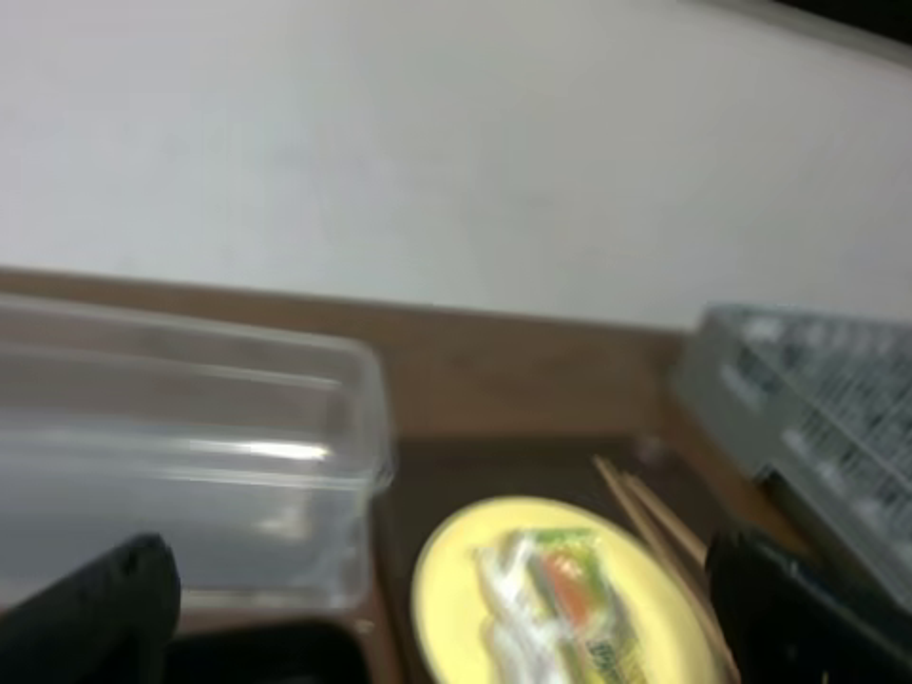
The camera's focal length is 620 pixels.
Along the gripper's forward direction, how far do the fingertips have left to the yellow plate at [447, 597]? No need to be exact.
20 cm
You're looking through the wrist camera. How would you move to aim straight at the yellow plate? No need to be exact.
right by 1 cm, then down by 23 cm
